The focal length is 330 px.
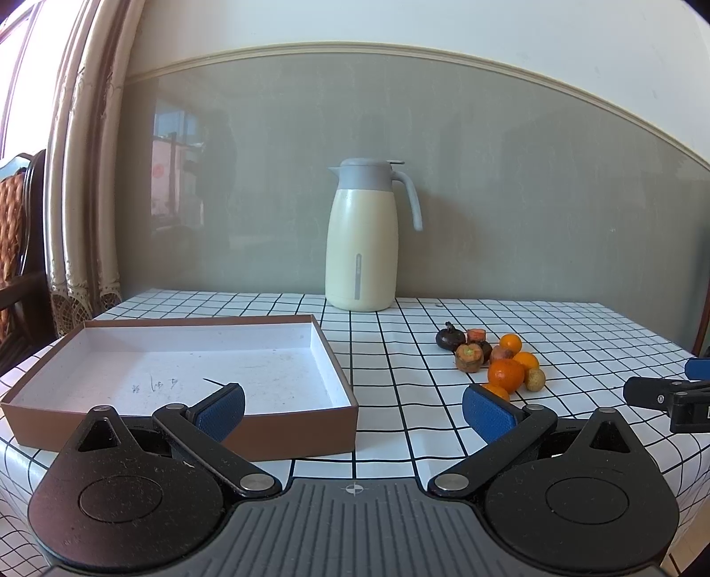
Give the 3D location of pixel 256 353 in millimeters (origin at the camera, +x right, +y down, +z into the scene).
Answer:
(-127, 61, 416)

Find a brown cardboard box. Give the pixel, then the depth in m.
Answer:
(275, 433), 0.233 m

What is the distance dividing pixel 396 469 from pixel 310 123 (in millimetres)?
664

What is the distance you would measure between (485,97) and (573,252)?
440 mm

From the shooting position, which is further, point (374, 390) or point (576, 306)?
point (576, 306)

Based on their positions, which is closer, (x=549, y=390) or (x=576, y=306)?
(x=549, y=390)

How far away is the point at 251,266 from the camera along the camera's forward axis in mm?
712

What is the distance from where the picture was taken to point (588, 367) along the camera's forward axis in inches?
15.72

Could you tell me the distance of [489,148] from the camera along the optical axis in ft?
2.12

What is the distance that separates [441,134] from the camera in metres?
0.64

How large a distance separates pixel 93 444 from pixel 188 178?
74.1 cm

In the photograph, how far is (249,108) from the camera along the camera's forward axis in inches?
24.24

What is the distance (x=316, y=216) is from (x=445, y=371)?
1.447ft

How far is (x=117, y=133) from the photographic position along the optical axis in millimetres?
561

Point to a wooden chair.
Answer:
[20, 249]

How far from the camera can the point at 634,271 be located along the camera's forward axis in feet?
2.36

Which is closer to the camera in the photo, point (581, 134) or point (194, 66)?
point (194, 66)

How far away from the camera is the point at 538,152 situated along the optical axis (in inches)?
25.31

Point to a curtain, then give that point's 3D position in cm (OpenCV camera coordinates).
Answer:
(80, 200), at (-61.7, -24.0, 52.9)

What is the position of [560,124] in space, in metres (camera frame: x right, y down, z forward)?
(0.515, -0.456, 0.620)
